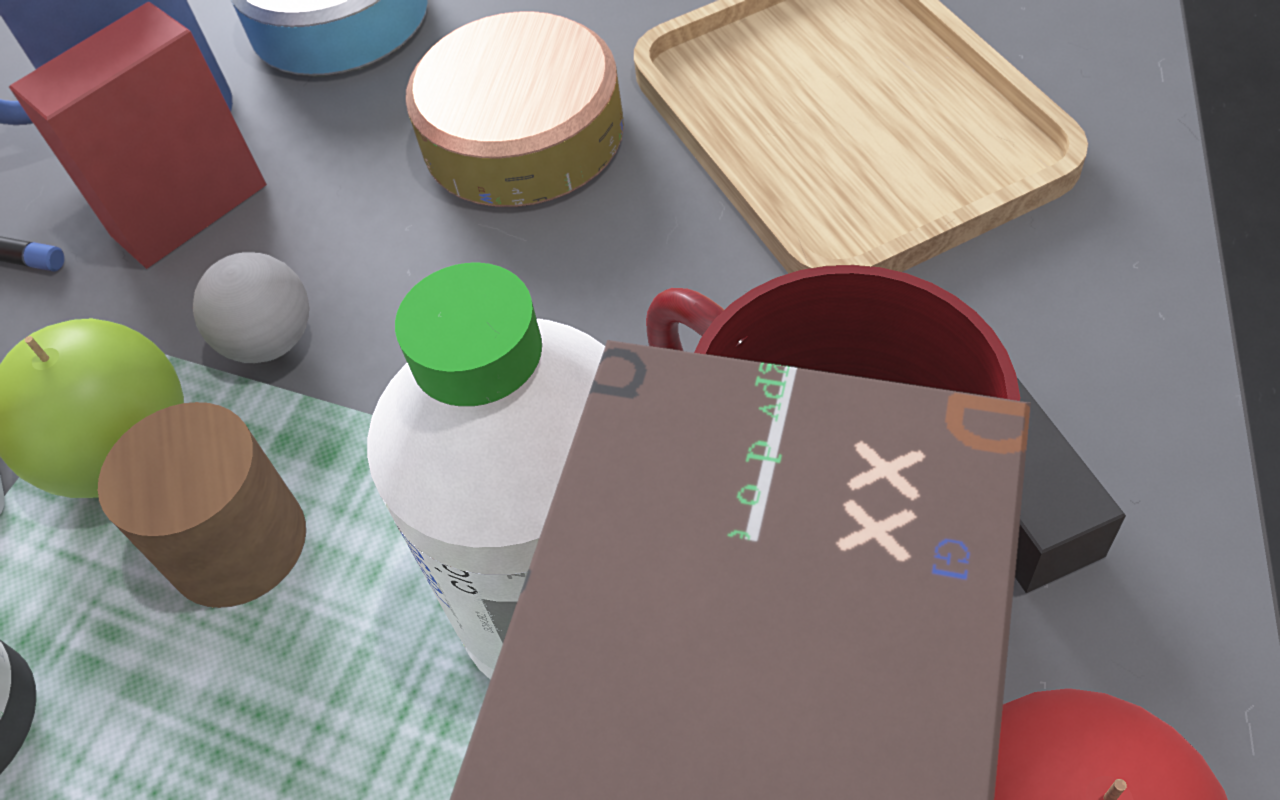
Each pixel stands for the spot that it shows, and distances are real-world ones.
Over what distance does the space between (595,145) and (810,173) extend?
3.36 inches

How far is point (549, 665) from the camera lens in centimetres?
14.4

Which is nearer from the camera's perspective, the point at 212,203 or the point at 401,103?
the point at 212,203

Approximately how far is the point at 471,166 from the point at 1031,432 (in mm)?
230

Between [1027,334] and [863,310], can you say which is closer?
[863,310]

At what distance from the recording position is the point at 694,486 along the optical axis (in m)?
0.157

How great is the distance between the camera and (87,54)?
42.5cm

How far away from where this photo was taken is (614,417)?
0.164 meters

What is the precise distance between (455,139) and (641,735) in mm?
346

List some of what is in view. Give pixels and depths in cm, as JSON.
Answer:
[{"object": "tray", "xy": [857, 125], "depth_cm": 47.4}, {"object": "box", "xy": [142, 132], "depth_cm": 43.6}]

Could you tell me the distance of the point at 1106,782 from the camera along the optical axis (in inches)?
10.22

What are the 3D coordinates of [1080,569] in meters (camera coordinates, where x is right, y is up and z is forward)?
(0.135, -0.052, 0.358)

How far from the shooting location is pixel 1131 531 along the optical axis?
14.31 inches

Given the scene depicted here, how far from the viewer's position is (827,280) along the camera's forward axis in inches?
12.42

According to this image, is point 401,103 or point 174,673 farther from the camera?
point 401,103

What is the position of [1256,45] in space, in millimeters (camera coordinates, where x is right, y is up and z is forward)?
(954, 549, 1812)

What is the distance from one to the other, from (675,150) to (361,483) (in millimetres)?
189

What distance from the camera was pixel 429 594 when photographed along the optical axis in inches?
14.63
